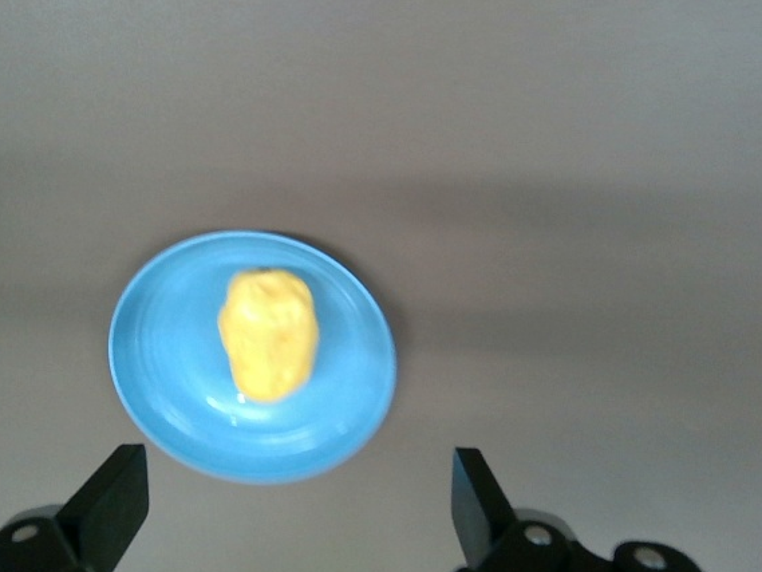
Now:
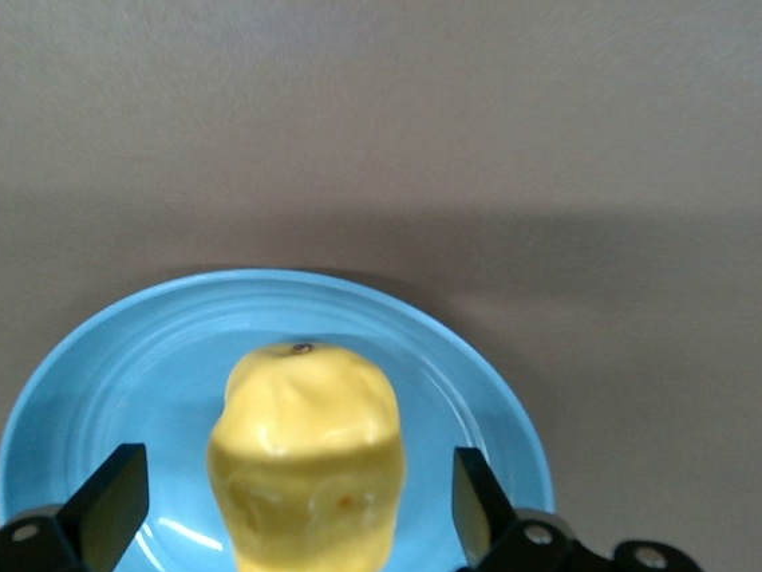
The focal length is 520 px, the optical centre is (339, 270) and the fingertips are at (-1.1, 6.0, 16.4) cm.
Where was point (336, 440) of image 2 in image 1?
[278, 310]
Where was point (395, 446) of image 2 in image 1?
[308, 316]
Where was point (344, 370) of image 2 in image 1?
[284, 280]
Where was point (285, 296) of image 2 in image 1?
[258, 245]
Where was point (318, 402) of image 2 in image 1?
[271, 294]
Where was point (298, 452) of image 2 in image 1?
[261, 316]
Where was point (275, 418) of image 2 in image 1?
[250, 301]
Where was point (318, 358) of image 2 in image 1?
[272, 274]
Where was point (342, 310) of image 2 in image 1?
[287, 252]
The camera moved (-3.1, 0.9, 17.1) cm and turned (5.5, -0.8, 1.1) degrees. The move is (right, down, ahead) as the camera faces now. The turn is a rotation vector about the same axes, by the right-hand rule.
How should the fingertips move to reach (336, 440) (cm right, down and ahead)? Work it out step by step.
Same point in image 1: (278, 310)
Lens distortion: small
With the camera's turn undone = (278, 310) rotated by (-5.5, 0.8, -1.1) degrees = (286, 362)
Parallax in y = 362 - 440 = -78 px
Pixels from centre = 362 - 270 = 92 px
Depth = (focal length × move down - pixels from centre × move ahead) / parallax = (520 × 0.9 - 92 × 17.1) / (-78) = (468 - 1573.2) / (-78) = -1105.2 / (-78) = 14.2 cm
Right of the camera = (x - centre x) × depth / focal length = (336 - 339) × 14.2 / 520 = -0.1 cm
Down from the camera = (y - centre y) × depth / focal length = (440 - 270) × 14.2 / 520 = 4.6 cm
From the fingertips = (right, down, depth) - fingertips = (-0.1, 4.6, 14.2) - (-1.1, 6.0, 16.4) = (1.0, -1.4, -2.2) cm
Would the fingertips close on that exact spot? maybe
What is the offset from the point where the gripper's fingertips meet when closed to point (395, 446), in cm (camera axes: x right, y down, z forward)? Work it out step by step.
Same point in image 1: (308, 316)
Lens distortion: small
With the camera's turn undone = (308, 316) rotated by (-5.5, 0.8, -1.1) degrees = (316, 367)
Parallax in x = 316 - 395 = -79 px
Pixels from centre = 316 - 339 = -23 px
Depth = (focal length × move right - pixels from centre × move ahead) / parallax = (520 × (-3.1) - (-23) × 17.1) / (-79) = (-1612 - (-393.3)) / (-79) = -1218.7 / (-79) = 15.4 cm
Right of the camera = (x - centre x) × depth / focal length = (395 - 339) × 15.4 / 520 = 1.7 cm
Down from the camera = (y - centre y) × depth / focal length = (446 - 270) × 15.4 / 520 = 5.2 cm
From the fingertips = (right, down, depth) - fingertips = (1.7, 5.2, 15.4) - (-1.1, 6.0, 16.4) = (2.8, -0.8, -1.0) cm
Would the fingertips close on that exact spot? maybe
